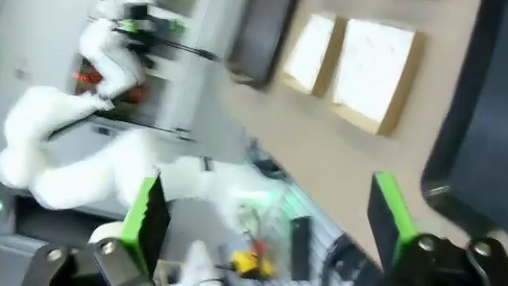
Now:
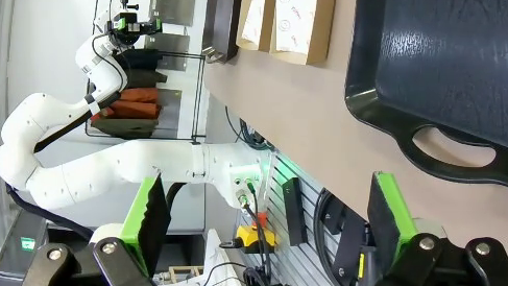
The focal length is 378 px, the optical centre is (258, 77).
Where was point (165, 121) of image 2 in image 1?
[145, 107]
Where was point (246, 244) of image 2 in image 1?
[243, 270]
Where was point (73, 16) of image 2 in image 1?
out of view
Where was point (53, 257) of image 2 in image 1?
on the gripper
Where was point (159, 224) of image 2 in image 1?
on the gripper
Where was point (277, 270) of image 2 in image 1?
out of view
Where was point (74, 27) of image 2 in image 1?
out of view
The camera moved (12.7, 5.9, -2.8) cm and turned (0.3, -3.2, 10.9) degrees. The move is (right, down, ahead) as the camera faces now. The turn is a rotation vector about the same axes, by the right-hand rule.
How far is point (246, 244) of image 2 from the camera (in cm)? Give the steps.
Match in image 1: (243, 270)
Lens distortion: too large to triangulate
Depth by eye ≈ 89.0 cm
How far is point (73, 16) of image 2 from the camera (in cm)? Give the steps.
Match in image 1: out of view, so can't triangulate
Depth by eye ≈ 366.7 cm
